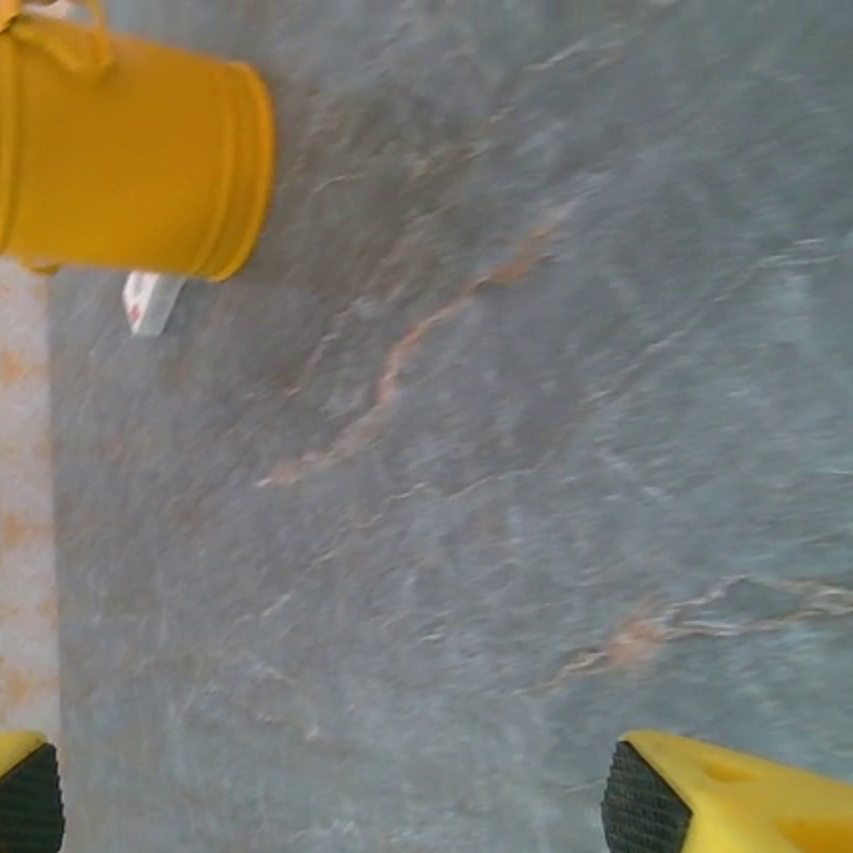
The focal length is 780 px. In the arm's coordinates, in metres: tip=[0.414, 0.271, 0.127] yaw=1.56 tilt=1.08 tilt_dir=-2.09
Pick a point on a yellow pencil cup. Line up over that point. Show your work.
Yellow pencil cup: pixel (114, 150)
Where the gripper would land: (803, 654)
Error right in the image ≈ -0.200 m
Error up in the image ≈ 0.149 m
Image right, in the arm's axes = (cos(yaw), sin(yaw)) = (cos(1.56), sin(1.56)) = (0.011, 1.000)
Image up, in the arm's axes = (-sin(yaw), cos(yaw)) = (-1.000, 0.011)
Move = error right · image right + error up · image up = -0.200 · (0.011, 1.000) + 0.149 · (-1.000, 0.011) = (-0.151, -0.198) m
New position = tip + move = (0.414, 0.271) + (-0.151, -0.198) = (0.263, 0.073) m
Length of the move = √((-0.151)² + (-0.198)²) = 0.249 m
Already lined up (within 0.02 m)? 0.249 ≥ 0.02, so no
